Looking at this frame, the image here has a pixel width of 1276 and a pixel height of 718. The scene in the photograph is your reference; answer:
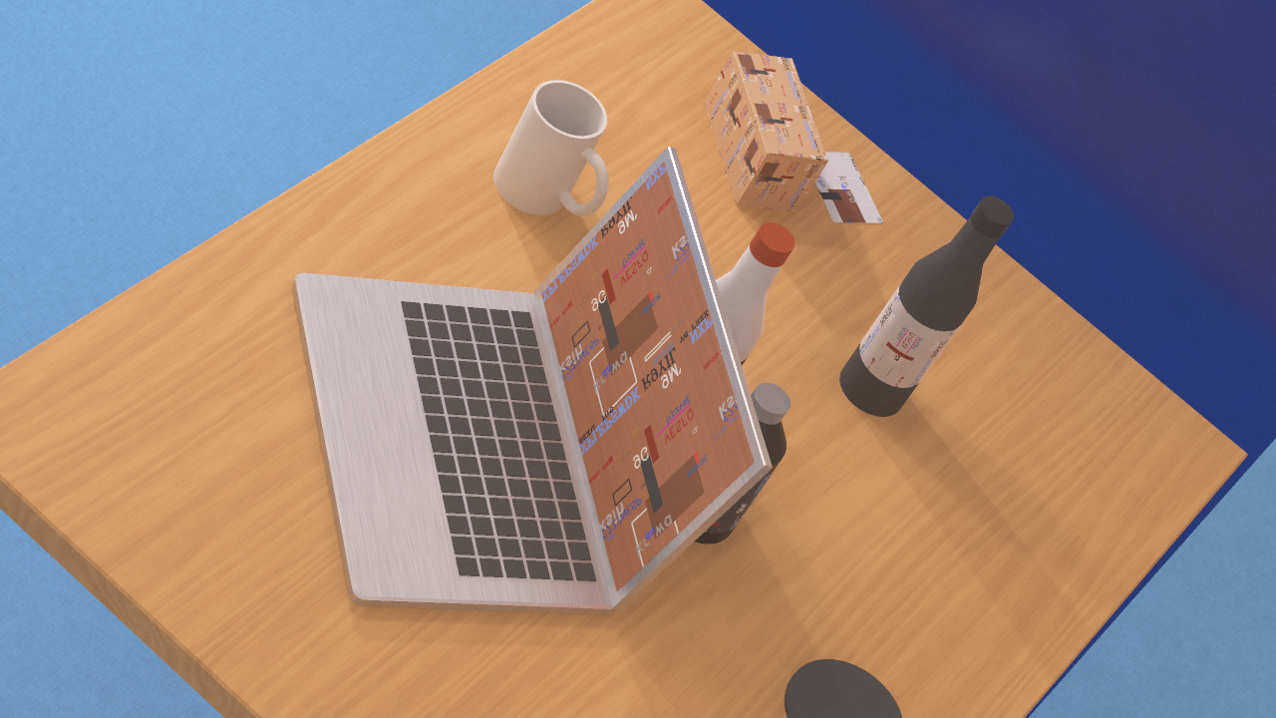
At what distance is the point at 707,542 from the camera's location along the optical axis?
2.147 m

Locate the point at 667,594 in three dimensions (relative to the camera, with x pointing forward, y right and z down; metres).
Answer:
(2.099, 0.023, 0.181)

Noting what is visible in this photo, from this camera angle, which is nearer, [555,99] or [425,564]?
[425,564]

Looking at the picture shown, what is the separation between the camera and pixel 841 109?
2688 mm

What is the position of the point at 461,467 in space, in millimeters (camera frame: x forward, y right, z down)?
(2084, -135, 82)

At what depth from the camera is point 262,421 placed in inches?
80.90

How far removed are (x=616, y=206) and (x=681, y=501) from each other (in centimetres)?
27.6

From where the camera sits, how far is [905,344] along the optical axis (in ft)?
7.394

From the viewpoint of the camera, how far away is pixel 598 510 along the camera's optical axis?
2.095m

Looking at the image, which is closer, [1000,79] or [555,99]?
[555,99]

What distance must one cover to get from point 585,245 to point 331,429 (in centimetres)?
27.0

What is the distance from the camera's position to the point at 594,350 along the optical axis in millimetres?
2147

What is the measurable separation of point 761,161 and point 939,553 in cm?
38.7

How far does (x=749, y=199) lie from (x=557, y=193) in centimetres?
20.2

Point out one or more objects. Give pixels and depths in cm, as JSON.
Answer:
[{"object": "card", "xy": [845, 191], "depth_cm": 249.0}, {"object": "bottle", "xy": [923, 315], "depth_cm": 222.9}]

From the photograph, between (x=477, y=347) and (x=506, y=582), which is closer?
(x=506, y=582)

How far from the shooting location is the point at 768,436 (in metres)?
2.073

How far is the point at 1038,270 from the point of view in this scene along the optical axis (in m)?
2.642
